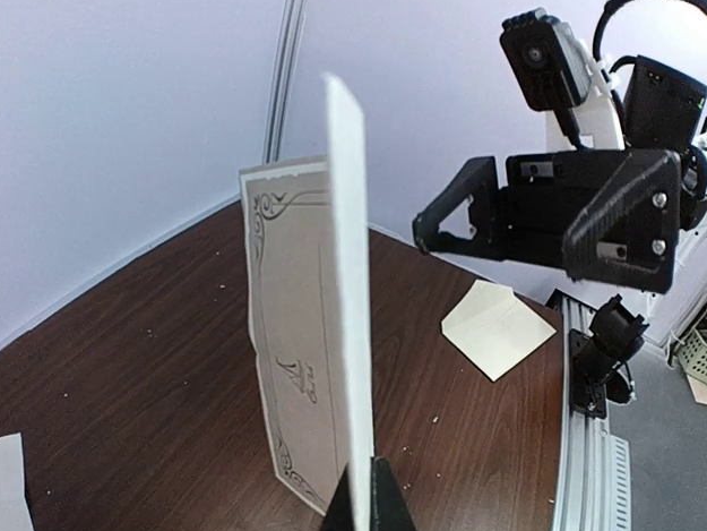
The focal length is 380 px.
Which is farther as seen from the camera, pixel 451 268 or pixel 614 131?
pixel 451 268

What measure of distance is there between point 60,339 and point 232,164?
48.6cm

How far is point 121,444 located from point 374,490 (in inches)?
14.98

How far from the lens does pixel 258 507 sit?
0.310 meters

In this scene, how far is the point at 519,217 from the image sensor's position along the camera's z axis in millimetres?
221

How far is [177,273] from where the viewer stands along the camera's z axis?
557mm

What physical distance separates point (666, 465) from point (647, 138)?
1.769ft

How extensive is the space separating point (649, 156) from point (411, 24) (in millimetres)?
631

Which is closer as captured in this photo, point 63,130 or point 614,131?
point 614,131

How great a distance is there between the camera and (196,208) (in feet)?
2.303

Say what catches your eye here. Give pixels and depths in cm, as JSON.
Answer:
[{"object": "envelope", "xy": [500, 327], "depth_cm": 60.2}]

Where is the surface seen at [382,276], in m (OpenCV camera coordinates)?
(0.051, 0.019, 0.655)

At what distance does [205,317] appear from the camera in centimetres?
49.8

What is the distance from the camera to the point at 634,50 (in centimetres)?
45.6

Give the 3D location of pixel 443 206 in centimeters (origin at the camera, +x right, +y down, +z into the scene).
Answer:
(4.7, -3.1, 19.4)

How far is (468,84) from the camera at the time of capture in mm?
620

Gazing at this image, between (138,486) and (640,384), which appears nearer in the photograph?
(138,486)

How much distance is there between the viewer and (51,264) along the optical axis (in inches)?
16.90
